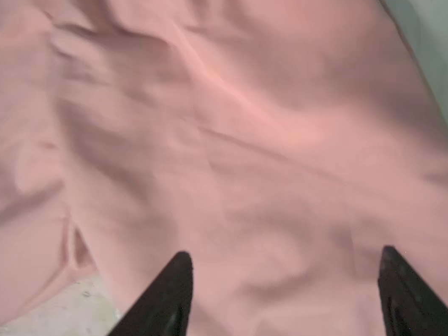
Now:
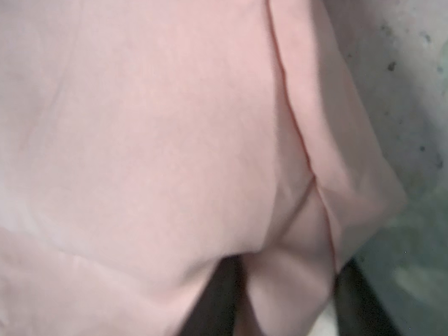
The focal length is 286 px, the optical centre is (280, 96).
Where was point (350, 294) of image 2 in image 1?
on the gripper
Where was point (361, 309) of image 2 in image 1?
on the gripper
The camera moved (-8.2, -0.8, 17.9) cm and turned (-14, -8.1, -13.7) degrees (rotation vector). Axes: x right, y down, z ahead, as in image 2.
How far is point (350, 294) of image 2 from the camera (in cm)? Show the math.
Match in image 1: it moves with the camera, so can't triangulate
Depth by eye ~ 7.2 cm
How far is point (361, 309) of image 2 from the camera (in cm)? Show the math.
Match in image 1: it moves with the camera, so can't triangulate
Depth by eye ~ 6.7 cm
